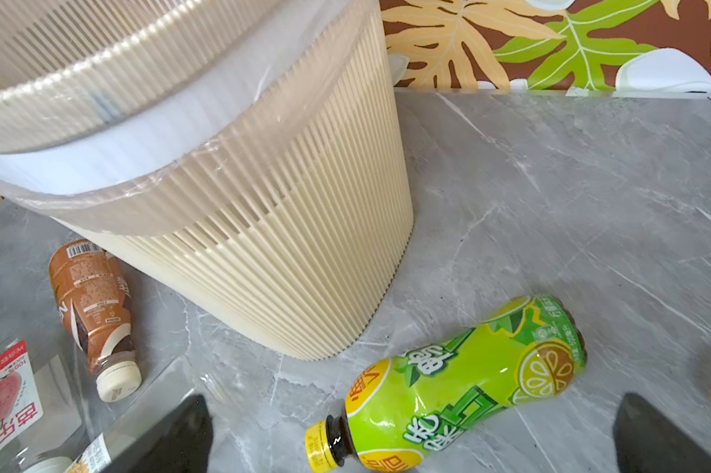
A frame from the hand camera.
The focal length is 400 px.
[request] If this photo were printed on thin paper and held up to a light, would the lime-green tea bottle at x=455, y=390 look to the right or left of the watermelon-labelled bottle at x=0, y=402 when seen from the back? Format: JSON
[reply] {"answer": "left"}
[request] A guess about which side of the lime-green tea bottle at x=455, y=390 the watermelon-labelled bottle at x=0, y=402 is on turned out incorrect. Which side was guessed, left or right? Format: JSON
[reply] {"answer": "right"}
